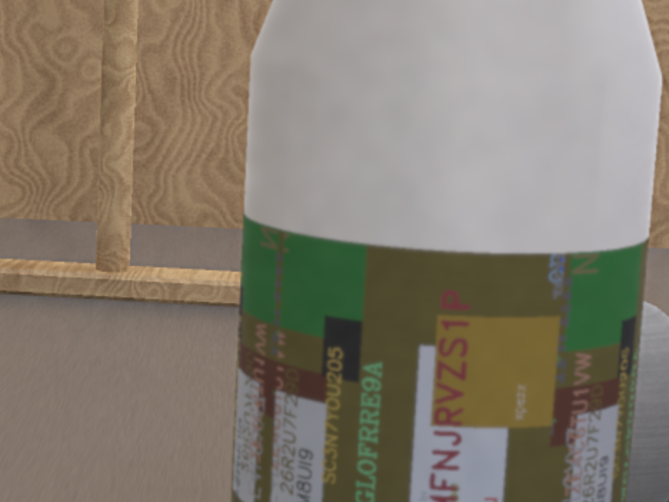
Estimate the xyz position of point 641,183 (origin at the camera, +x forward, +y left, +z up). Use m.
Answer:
(0.241, -0.043, 0.009)

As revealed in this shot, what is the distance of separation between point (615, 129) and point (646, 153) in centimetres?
1.1

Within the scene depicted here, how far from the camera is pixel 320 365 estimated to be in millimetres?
235

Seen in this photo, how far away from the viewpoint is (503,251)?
0.227 m

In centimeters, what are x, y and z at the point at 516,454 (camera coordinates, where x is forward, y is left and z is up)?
(23.3, -2.5, -2.8)

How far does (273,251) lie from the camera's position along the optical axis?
24.0 cm

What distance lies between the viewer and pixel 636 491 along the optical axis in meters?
0.462

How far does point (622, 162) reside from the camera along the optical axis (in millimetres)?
235

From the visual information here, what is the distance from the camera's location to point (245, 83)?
3.343ft

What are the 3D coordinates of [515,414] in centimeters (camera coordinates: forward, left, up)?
(23.2, -2.4, -2.2)

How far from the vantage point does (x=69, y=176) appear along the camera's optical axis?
102.3cm

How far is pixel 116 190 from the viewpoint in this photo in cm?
78.5

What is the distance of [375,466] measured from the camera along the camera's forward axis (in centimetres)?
23.3
